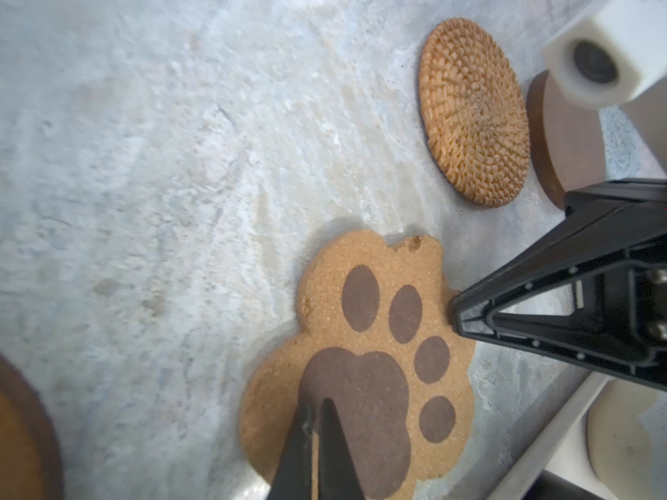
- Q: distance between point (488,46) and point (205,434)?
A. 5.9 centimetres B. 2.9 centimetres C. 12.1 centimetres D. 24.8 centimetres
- D
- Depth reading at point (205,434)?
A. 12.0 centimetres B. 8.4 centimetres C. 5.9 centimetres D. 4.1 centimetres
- B
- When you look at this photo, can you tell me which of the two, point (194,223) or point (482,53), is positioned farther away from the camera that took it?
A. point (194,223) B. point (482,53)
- B
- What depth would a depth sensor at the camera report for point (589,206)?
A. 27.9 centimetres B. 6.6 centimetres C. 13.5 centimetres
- C
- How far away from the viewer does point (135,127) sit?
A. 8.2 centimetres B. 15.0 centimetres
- A
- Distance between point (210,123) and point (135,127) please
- 2.3 centimetres
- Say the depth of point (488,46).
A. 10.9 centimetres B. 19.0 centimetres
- B
